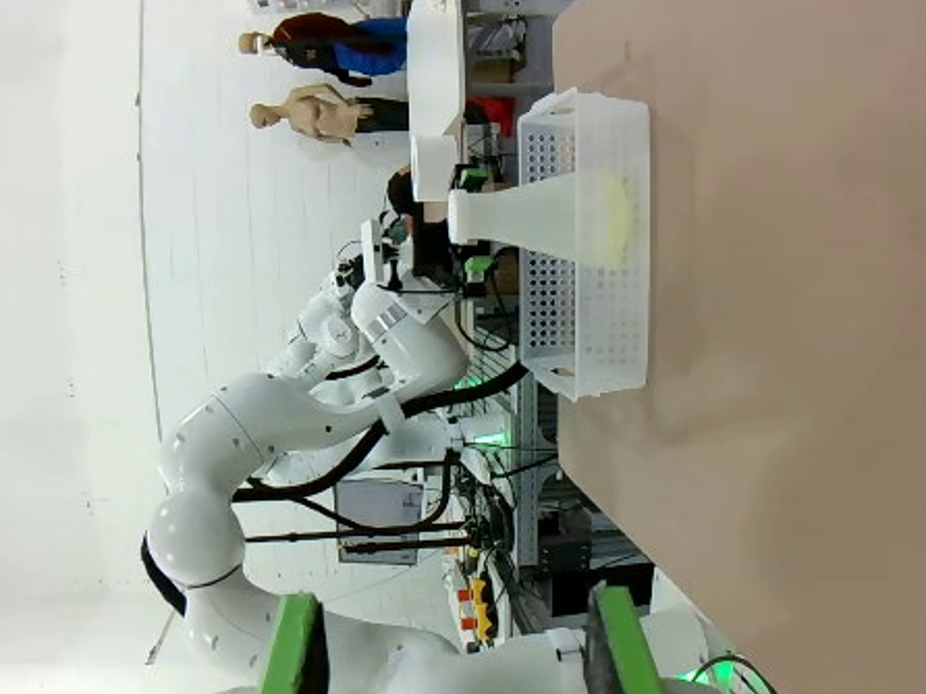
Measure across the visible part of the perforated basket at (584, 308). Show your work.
Physical size ≈ 27.2 cm
Opposite edges: (584, 94), (584, 395)
Apparent size = 395 − 94 = 301 px
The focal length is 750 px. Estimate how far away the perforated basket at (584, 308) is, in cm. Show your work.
Depth = focal length × physical size / apparent size = 750 × 27.2 / 301 = 67.8 cm
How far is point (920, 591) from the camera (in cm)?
33.0
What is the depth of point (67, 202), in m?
3.828
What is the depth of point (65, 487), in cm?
420.8
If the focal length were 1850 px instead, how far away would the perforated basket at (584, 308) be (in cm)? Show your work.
Depth = focal length × physical size / apparent size = 1850 × 27.2 / 301 = 167.2 cm
